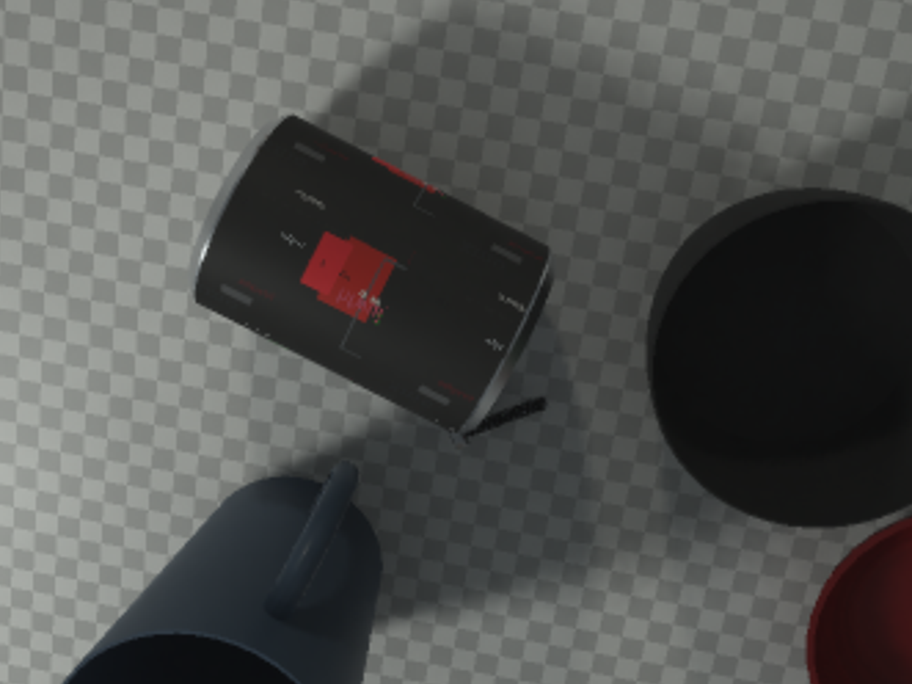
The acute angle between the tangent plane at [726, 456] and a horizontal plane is 81°.
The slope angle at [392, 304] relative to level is 7°.
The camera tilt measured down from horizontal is 72°.
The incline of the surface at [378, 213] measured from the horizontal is 46°.
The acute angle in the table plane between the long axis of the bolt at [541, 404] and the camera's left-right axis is 23°.
